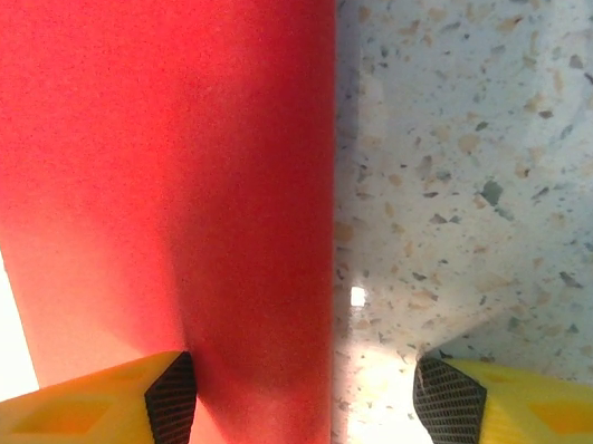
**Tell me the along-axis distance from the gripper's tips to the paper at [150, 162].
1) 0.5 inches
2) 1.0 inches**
1)

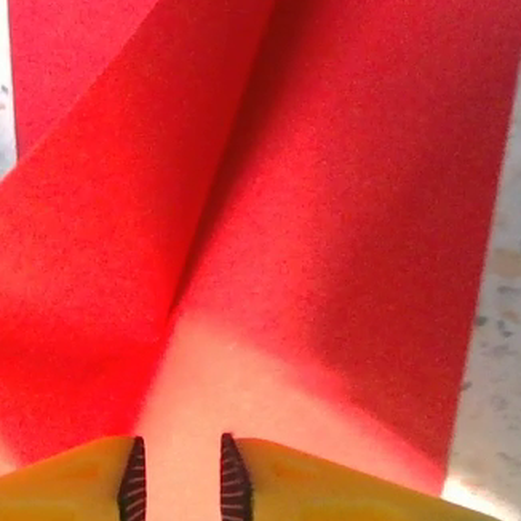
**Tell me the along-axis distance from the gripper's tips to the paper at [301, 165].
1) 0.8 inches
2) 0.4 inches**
1)

